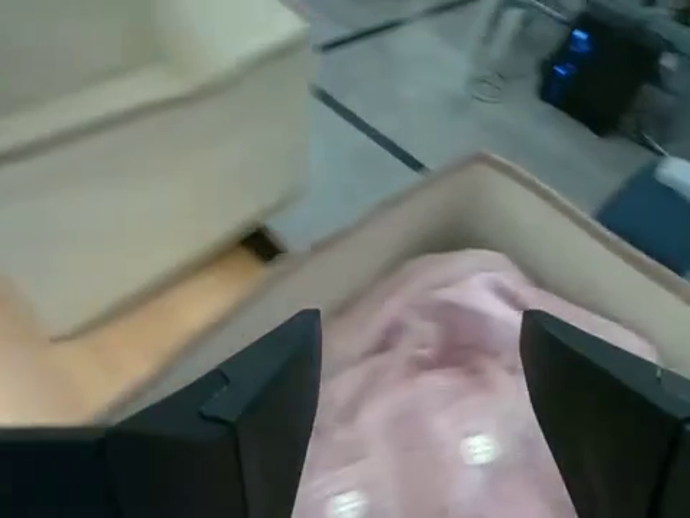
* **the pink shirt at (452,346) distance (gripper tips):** 173 millimetres.
